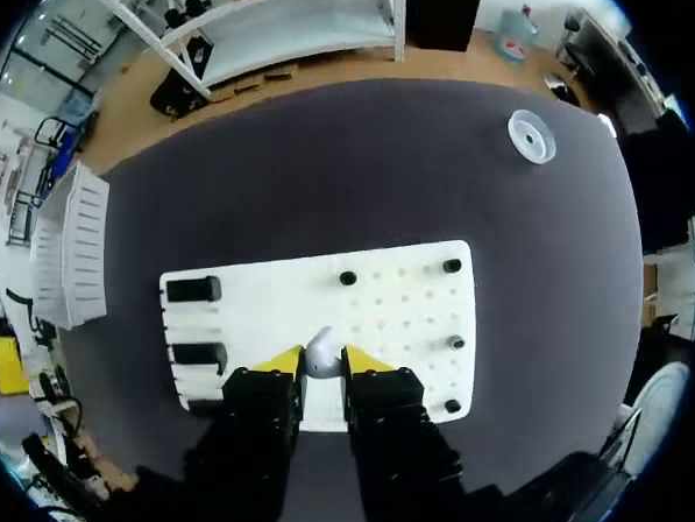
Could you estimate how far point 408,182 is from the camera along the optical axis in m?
0.196

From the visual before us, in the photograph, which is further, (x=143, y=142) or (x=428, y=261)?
(x=143, y=142)

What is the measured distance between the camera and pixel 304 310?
19.0 cm

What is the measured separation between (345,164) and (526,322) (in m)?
0.220

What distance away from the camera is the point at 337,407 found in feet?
0.601

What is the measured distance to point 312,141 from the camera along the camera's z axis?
205mm

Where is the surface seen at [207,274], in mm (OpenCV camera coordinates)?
(-130, 13, 204)

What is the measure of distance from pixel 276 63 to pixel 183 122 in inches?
27.34

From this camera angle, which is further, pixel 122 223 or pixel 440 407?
pixel 122 223

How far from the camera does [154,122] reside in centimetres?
115.8

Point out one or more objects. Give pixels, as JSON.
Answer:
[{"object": "small pale earbud", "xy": [320, 344]}]

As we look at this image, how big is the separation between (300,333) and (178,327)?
0.434 feet

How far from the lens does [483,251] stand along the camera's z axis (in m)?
0.187

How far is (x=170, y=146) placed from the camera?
224 mm

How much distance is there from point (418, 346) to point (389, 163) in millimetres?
153

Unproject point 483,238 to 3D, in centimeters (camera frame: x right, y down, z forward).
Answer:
(11.7, -1.9, 18.8)

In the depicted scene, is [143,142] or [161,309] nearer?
[161,309]

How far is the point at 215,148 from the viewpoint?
21.5 centimetres
